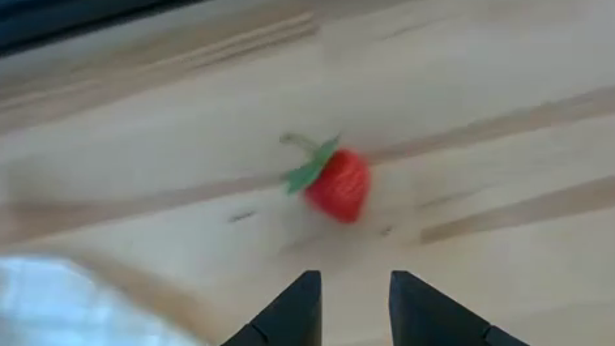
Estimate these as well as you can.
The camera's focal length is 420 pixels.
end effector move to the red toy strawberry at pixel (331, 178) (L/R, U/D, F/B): 7 millimetres to the left, 8 millimetres up, 89 millimetres forward
